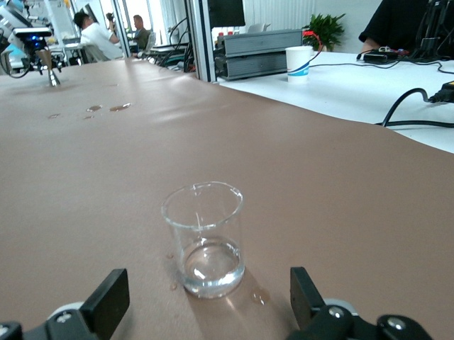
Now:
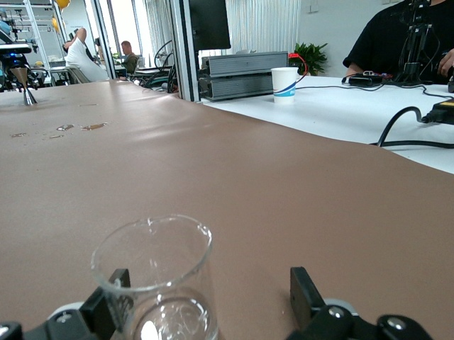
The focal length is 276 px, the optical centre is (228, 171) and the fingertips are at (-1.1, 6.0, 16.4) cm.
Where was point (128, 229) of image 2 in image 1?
[179, 193]
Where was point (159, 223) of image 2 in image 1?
[202, 188]
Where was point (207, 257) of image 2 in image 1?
[239, 211]
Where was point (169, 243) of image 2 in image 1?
[209, 202]
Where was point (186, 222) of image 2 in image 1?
[222, 187]
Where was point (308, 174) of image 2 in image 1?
[317, 152]
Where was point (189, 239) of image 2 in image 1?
[224, 199]
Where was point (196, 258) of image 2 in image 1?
[230, 212]
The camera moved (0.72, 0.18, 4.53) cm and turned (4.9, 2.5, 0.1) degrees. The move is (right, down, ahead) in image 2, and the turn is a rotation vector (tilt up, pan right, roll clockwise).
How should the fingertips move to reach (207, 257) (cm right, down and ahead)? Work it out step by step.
In image 1: (239, 211)
Lens distortion: too large to triangulate
Depth ≈ 18.2 cm
Right of the camera = (x − centre x) × depth ÷ focal length = (207 − 228) × 18.2 ÷ 276 = -1.4 cm
Down from the camera = (y − centre y) × depth ÷ focal length = (257 − 171) × 18.2 ÷ 276 = 5.7 cm
Offset = (right, down, depth) − fingertips = (-1.4, 5.7, 18.2) − (-1.1, 6.0, 16.4) = (-0.3, -0.3, 1.8) cm
Between the fingers? no
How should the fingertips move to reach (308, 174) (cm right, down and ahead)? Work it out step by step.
In image 1: (317, 152)
Lens distortion: small
With the camera's turn undone = (317, 152) rotated by (-4.9, -2.5, -0.1) degrees = (304, 176)
Shift in x = 304 − 308 = -4 px, too small to triangulate
Depth ≈ 29.6 cm
Right of the camera = (x − centre x) × depth ÷ focal length = (308 − 228) × 29.6 ÷ 276 = 8.6 cm
Down from the camera = (y − centre y) × depth ÷ focal length = (174 − 171) × 29.6 ÷ 276 = 0.3 cm
Offset = (right, down, depth) − fingertips = (8.6, 0.3, 29.6) − (-1.1, 6.0, 16.4) = (9.7, -5.7, 13.2) cm
Between the fingers? no
